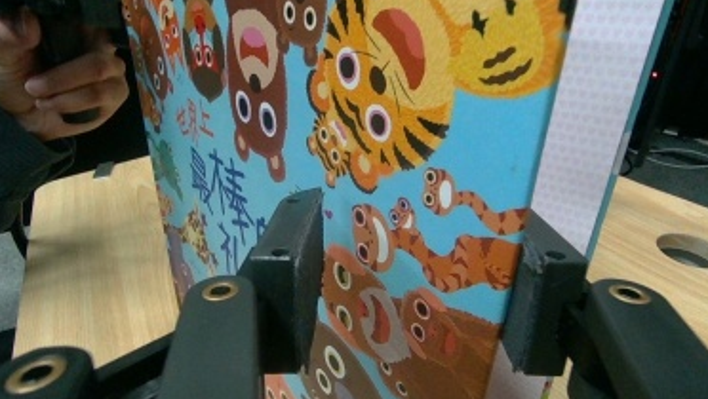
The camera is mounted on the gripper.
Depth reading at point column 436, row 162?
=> 2.8 inches
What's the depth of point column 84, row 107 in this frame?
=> 11.6 inches
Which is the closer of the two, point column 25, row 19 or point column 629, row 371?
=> Point column 629, row 371
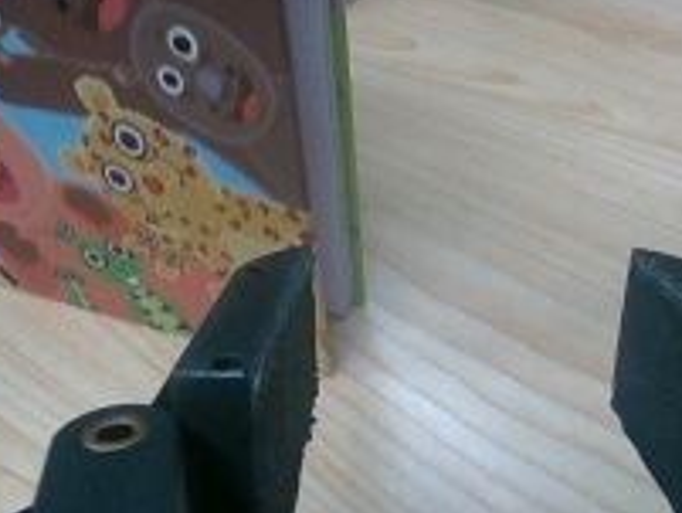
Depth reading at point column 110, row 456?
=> 2.6 inches
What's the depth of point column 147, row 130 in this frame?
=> 6.4 inches
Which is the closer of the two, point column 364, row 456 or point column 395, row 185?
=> Point column 364, row 456
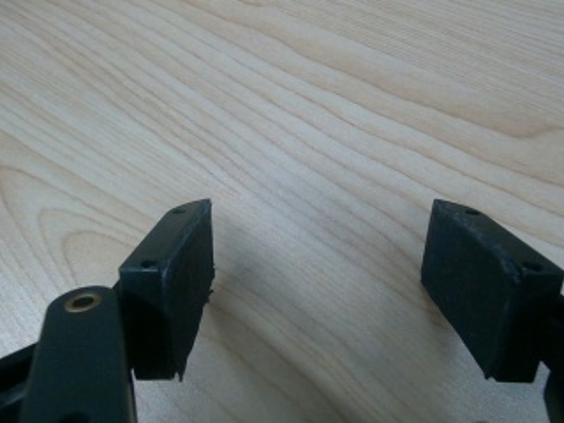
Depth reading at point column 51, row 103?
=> 6.2 inches
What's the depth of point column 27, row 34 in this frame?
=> 7.2 inches
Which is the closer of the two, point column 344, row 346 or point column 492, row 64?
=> Point column 344, row 346
